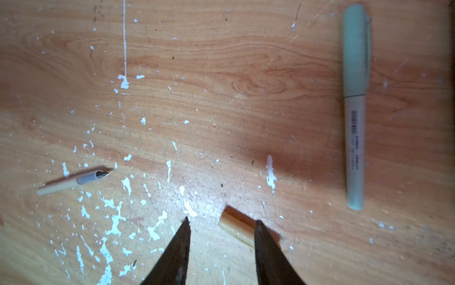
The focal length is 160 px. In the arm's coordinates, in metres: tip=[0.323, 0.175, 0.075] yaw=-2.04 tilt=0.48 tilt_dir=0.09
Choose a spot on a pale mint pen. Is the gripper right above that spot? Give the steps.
Pale mint pen: at (356, 19)
Spot straight below the gripper: (237, 190)
Error right in the picture: about 0.086 m
Error up in the picture: about 0.127 m
Picture right, in the arm's axes = (cos(yaw), sin(yaw)) = (cos(-2.04), sin(-2.04)) = (-0.452, -0.892)
Picture up, in the arm's axes = (-sin(yaw), cos(yaw)) = (0.892, -0.452)
Move = error right * picture right + error up * picture up = 0.086 * (-0.452, -0.892) + 0.127 * (0.892, -0.452) = (0.074, -0.134) m
Goal = tip + move = (0.323, 0.175) + (0.074, -0.134) = (0.397, 0.041) m
Length of the move = sqrt(0.074^2 + (-0.134)^2) = 0.153 m
Lined up (within 0.02 m)? 0.153 >= 0.02, so no
